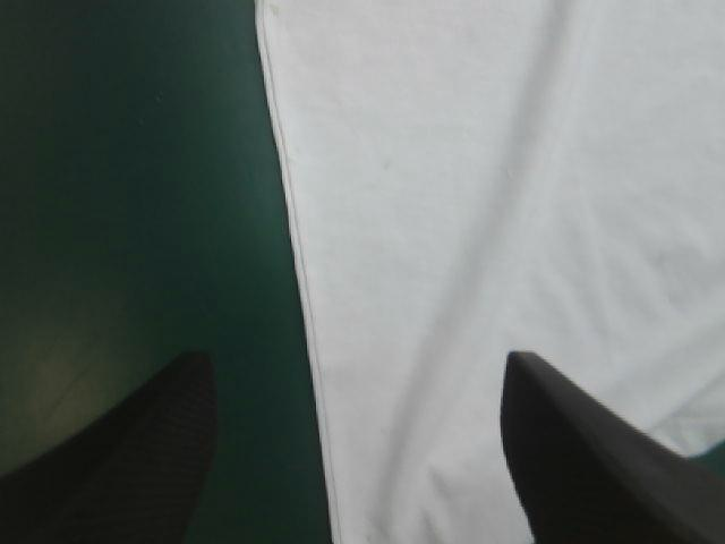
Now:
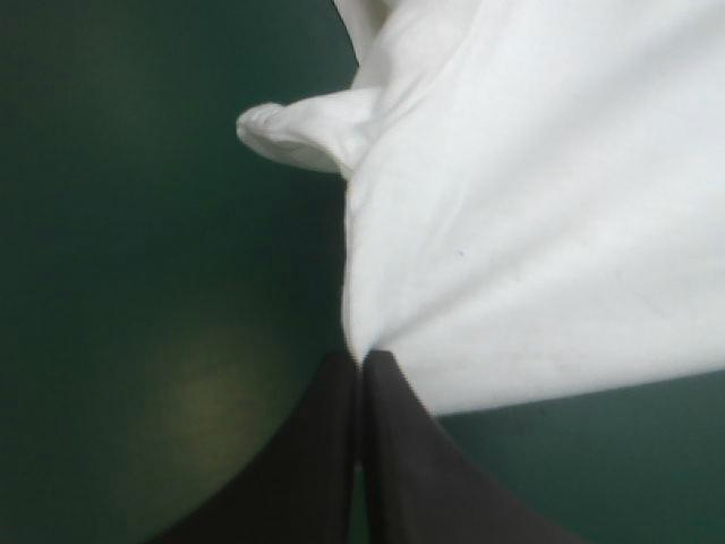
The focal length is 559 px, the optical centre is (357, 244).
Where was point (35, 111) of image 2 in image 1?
out of view
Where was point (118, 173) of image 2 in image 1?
out of view
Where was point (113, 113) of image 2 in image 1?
out of view
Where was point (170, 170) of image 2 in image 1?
out of view
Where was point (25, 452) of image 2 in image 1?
out of view
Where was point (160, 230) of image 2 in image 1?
out of view
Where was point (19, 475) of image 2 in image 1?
out of view
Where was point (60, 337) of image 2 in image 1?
out of view
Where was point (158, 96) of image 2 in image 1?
out of view
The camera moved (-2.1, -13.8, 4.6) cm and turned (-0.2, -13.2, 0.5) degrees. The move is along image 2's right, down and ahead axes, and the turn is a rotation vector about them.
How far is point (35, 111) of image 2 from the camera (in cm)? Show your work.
In image 1: out of view, so can't triangulate
Depth by eye ≈ 27.1 cm
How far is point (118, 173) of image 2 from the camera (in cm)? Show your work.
In image 1: out of view, so can't triangulate
Depth by eye ≈ 26.4 cm
